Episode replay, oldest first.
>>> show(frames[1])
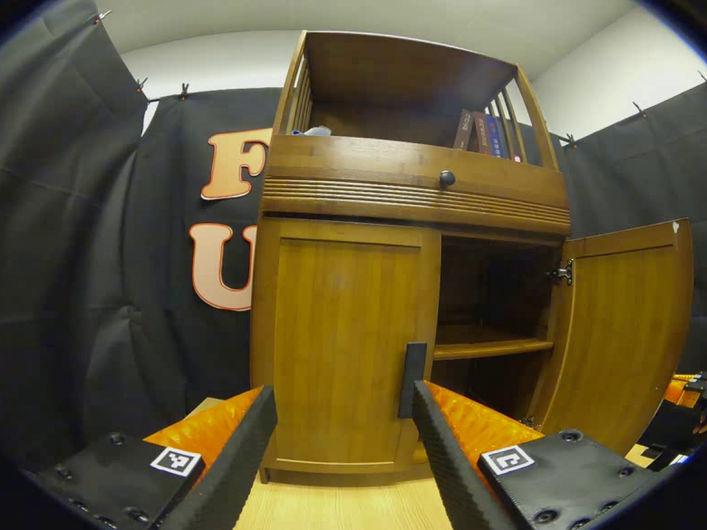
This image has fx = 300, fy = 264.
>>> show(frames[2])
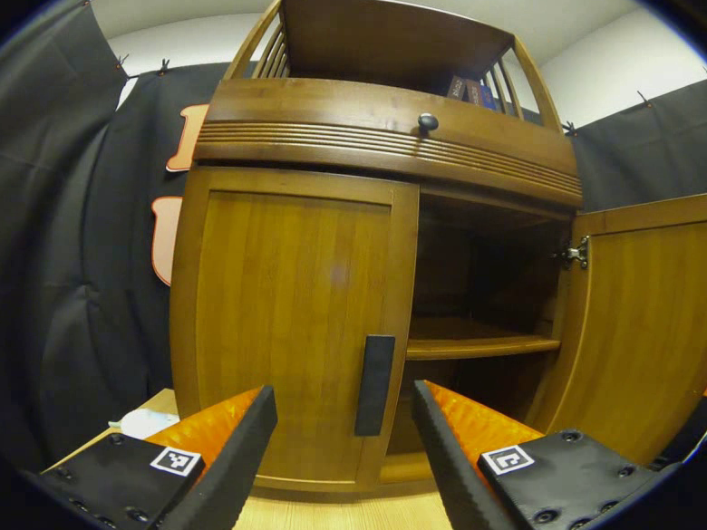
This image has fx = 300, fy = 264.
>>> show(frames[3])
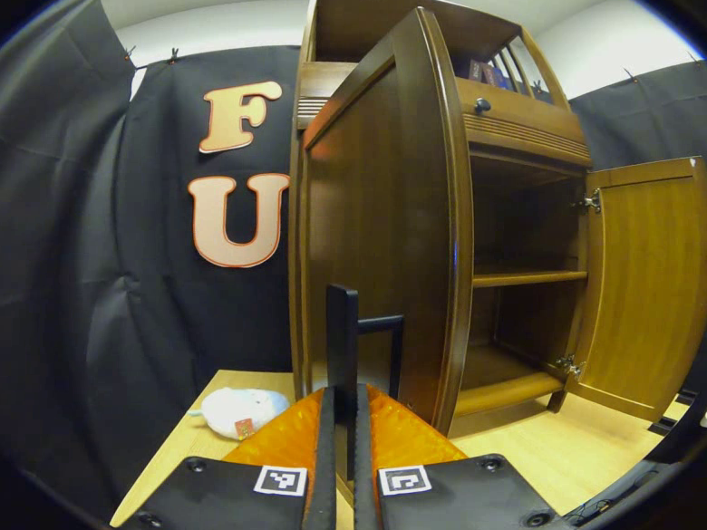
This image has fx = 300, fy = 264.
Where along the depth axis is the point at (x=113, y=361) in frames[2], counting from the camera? about 669 millimeters
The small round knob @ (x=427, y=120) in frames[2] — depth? about 297 millimeters
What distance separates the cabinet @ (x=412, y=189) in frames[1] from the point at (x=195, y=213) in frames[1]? about 788 millimeters
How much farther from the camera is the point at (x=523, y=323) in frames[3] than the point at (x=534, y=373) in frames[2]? 265 millimeters
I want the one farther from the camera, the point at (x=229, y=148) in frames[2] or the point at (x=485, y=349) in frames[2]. the point at (x=485, y=349) in frames[2]
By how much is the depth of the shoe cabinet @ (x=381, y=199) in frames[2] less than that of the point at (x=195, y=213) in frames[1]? 567 millimeters
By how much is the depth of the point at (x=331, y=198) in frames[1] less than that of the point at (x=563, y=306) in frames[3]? 101 millimeters
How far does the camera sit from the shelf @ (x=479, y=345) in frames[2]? about 349 millimeters
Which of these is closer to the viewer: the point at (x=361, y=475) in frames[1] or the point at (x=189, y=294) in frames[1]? the point at (x=361, y=475) in frames[1]
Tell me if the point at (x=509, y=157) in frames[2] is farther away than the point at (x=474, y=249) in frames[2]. no
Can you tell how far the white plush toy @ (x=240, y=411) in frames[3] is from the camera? about 462 millimeters
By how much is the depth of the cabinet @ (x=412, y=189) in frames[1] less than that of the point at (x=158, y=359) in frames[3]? 331 millimeters
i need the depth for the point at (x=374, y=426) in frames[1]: about 410 millimeters
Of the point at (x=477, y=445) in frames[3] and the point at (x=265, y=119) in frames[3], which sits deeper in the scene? the point at (x=265, y=119) in frames[3]
